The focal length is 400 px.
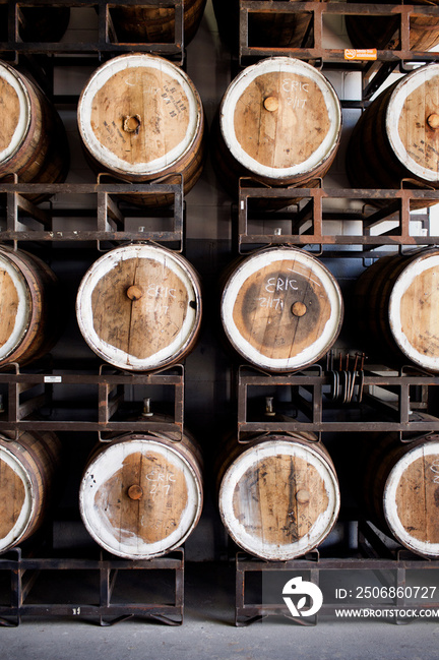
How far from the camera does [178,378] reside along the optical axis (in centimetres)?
282

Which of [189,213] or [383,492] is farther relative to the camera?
[189,213]

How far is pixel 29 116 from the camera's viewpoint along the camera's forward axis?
2.72 m

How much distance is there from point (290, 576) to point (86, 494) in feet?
6.01

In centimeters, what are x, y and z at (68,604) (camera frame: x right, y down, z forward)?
(-113, 205, 301)

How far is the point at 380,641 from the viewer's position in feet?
9.44

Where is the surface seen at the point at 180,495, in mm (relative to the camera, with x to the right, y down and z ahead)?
(-270, 1143, 2769)

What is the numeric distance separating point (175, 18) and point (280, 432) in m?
3.05

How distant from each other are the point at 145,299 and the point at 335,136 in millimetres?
1701

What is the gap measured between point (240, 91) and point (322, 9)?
2.86ft

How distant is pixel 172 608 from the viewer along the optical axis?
2934 mm

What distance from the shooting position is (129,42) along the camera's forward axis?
10.5 feet

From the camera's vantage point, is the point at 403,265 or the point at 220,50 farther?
the point at 220,50

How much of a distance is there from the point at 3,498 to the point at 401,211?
11.3 ft

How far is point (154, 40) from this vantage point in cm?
315

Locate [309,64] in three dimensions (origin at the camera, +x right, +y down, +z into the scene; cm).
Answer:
(62, -183, 277)

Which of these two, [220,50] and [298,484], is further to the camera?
[220,50]

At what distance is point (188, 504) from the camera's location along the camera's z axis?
278 cm

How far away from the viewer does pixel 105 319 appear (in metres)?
2.65

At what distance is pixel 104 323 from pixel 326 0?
10.0 feet

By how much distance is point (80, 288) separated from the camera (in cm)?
262
